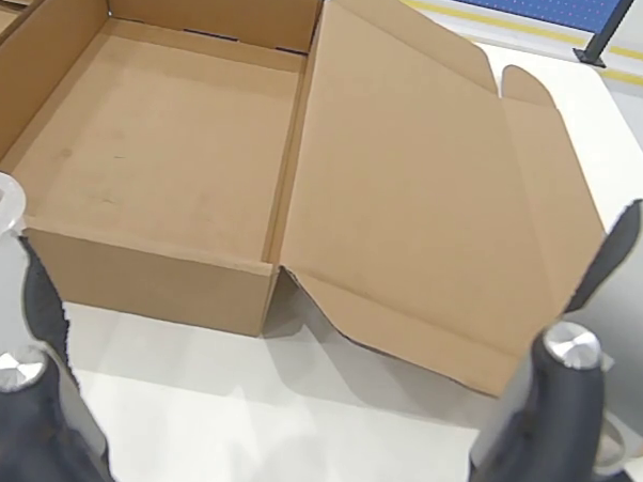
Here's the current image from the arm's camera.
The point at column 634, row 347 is 21.6 centimeters above the work surface.
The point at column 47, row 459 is 20.0 centimeters above the work surface.
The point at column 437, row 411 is 0.0 centimeters above the work surface.
